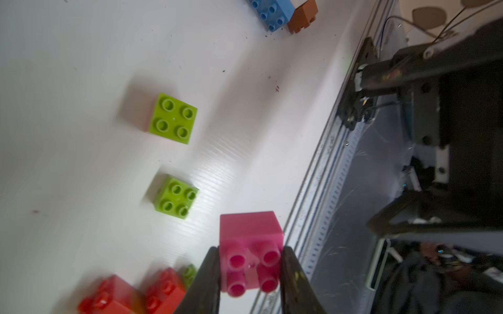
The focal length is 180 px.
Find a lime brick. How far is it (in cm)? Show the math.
Position in the image: (173, 115)
Edges: (167, 138), (178, 100)
Size in pixels = sqrt((178 - 167)^2 + (138 - 100)^2) = 40 px
True size ≈ 3.1 cm
Depth = focal length * true size / size in pixels = 180 * 3.1 / 40 = 13.9 cm
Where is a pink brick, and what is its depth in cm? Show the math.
Position in the image: (252, 236)
Edges: (219, 256), (281, 252)
Size in pixels = sqrt((281 - 219)^2 + (256 - 252)^2) = 62 px
True size ≈ 2.9 cm
Depth = focal length * true size / size in pixels = 180 * 2.9 / 62 = 8.4 cm
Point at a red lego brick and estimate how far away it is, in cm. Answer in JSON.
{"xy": [116, 298], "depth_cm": 14.3}
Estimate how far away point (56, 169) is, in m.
0.14
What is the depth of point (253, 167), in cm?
24.8
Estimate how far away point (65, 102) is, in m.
0.13
